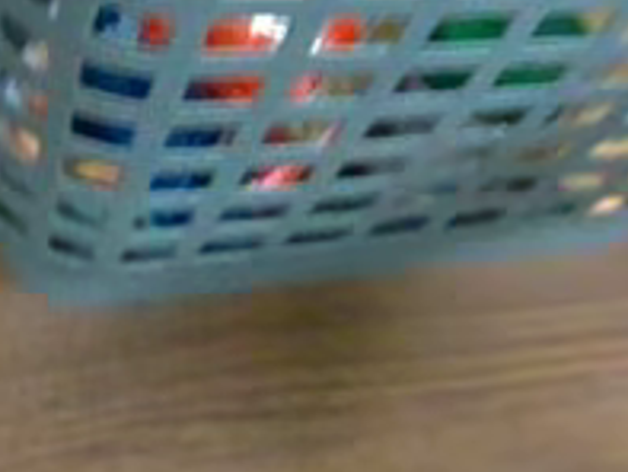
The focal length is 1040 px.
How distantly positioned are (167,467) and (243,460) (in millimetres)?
31

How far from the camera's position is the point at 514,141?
405mm

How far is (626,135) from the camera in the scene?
1.422ft

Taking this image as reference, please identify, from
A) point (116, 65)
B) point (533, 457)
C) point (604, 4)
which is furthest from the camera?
point (533, 457)

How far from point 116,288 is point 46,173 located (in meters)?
0.085

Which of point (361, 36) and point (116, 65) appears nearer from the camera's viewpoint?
point (116, 65)

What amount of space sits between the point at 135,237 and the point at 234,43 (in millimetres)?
98

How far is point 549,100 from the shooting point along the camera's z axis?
15.18 inches

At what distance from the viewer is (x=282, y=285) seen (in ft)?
1.508

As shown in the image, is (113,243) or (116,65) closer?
(116,65)

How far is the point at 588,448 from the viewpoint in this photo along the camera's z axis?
1.525 ft

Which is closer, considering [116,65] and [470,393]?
[116,65]

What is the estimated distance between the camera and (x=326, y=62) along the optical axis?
314mm

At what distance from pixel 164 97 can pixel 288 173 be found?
0.258 ft

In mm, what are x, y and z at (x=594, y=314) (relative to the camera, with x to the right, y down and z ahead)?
(122, 36, 516)

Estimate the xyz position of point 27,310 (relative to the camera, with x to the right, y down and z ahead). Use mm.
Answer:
(-115, 30, 405)

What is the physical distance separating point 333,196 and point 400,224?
0.188 ft

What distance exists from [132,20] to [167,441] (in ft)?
0.575

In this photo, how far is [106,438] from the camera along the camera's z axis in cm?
38.3

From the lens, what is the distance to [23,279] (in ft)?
1.337

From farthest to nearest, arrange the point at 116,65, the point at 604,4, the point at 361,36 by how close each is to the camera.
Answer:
1. the point at 604,4
2. the point at 361,36
3. the point at 116,65

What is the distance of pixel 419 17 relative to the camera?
1.018 feet

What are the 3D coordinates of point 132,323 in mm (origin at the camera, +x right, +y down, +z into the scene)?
(-75, 36, 420)
